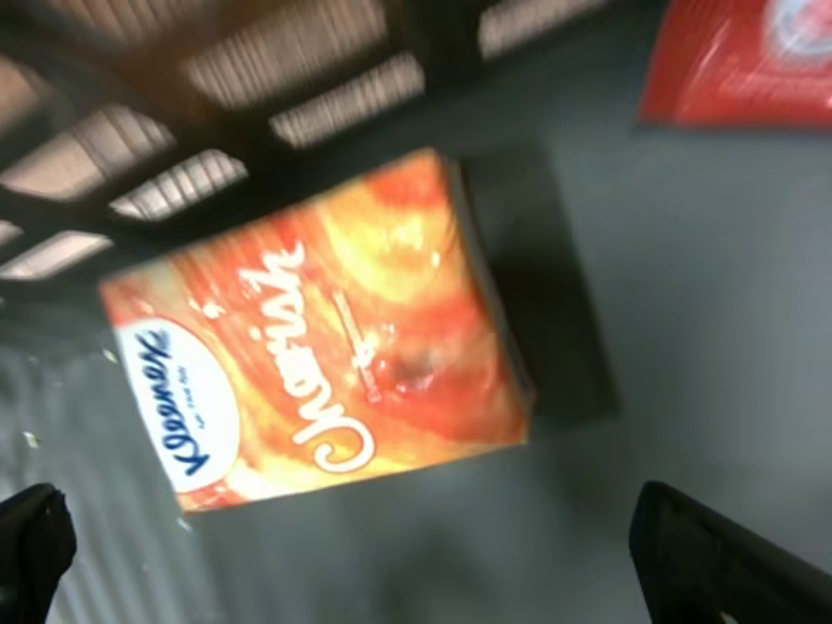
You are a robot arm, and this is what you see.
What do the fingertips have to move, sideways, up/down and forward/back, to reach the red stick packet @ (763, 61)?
62 mm to the right, 69 mm up, 20 mm forward

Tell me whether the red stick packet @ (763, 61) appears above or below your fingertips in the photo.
above

